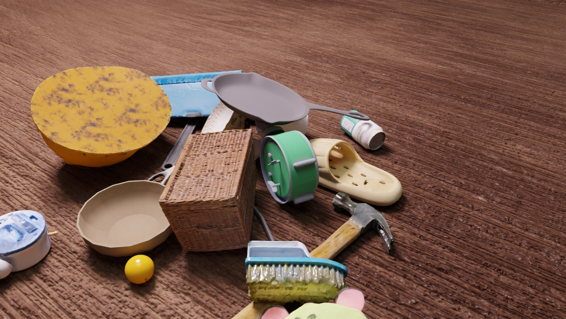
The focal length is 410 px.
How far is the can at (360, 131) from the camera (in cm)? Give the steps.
Edge pixels: (343, 116), (382, 144)
True span parallel to the image plane ~ 10.7 cm
Span in pixels = sqrt((382 - 343)**2 + (144 - 116)**2) = 48 px
Distance = focal length * true span / span in pixels = 410 * 10.7 / 48 = 91.4 cm
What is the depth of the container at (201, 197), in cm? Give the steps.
Edge pixels: (207, 133), (207, 251)
True span parallel to the image plane ~ 19.3 cm
Span in pixels = 251 - 133 = 118 px
Distance = focal length * true span / span in pixels = 410 * 19.3 / 118 = 67.1 cm
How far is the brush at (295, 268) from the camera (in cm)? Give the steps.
Edge pixels: (245, 270), (347, 272)
True span parallel to the image plane ~ 13.7 cm
Span in pixels = sqrt((347 - 245)**2 + (272 - 270)**2) = 102 px
Distance = focal length * true span / span in pixels = 410 * 13.7 / 102 = 55.1 cm
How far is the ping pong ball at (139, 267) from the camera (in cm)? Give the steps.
Edge pixels: (124, 269), (154, 269)
True span parallel to the image plane ~ 4.3 cm
Span in pixels = 154 - 124 = 30 px
Distance = focal length * true span / span in pixels = 410 * 4.3 / 30 = 58.8 cm
